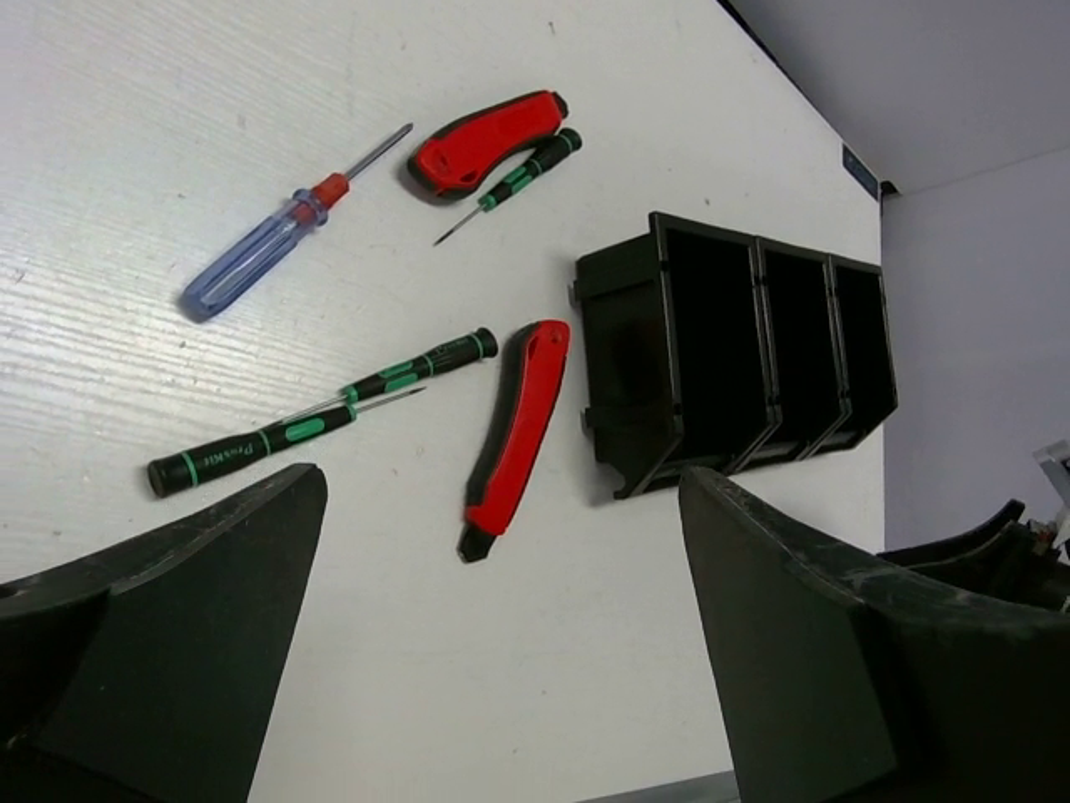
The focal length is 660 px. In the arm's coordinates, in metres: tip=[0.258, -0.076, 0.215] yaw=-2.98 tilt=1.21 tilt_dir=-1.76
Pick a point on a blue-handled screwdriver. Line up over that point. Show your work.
Blue-handled screwdriver: pixel (261, 250)
Spot straight below the gripper: (211, 506)
Error right in the image ~ 0.005 m
Error up in the image ~ 0.119 m
Image right, in the arm's axes = (cos(yaw), sin(yaw)) = (cos(-2.98), sin(-2.98)) = (-0.987, -0.161)
Image up, in the arm's axes = (-sin(yaw), cos(yaw)) = (0.161, -0.987)
Move = error right * image right + error up * image up = 0.005 * (-0.987, -0.161) + 0.119 * (0.161, -0.987) = (0.014, -0.118) m
New position = tip + move = (0.258, -0.076) + (0.014, -0.118) = (0.272, -0.194) m
Length of the move = sqrt(0.014**2 + (-0.118)**2) = 0.119 m
Lined up to begin with (within 0.02 m)? 0.119 >= 0.02, so no
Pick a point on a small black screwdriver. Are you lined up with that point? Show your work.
Small black screwdriver: pixel (555, 149)
Spot straight below the gripper: (211, 506)
Error right in the image ~ 0.192 m
Error up in the image ~ 0.244 m
Image right, in the arm's axes = (cos(yaw), sin(yaw)) = (cos(-2.98), sin(-2.98)) = (-0.987, -0.161)
Image up, in the arm's axes = (-sin(yaw), cos(yaw)) = (0.161, -0.987)
Move = error right * image right + error up * image up = 0.192 * (-0.987, -0.161) + 0.244 * (0.161, -0.987) = (-0.150, -0.272) m
New position = tip + move = (0.258, -0.076) + (-0.150, -0.272) = (0.108, -0.348) m
Length of the move = sqrt((-0.150)**2 + (-0.272)**2) = 0.311 m
Lined up (within 0.02 m)? 0.311 >= 0.02, so no
